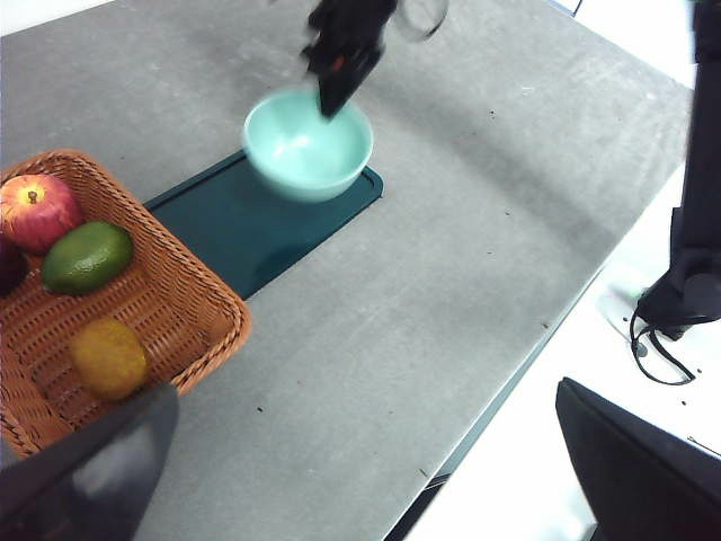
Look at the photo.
1. please estimate depth for the green fruit
A) 46.1 cm
B) 109.4 cm
C) 71.0 cm
D) 29.9 cm
A
2. From the TCP, which is closer: the wicker basket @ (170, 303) or the yellowish fruit?
A) the yellowish fruit
B) the wicker basket
A
3. how much do we shift the wrist sideways to center the fingers on the green fruit
A) left: 25.3 cm
B) right: 25.3 cm
A
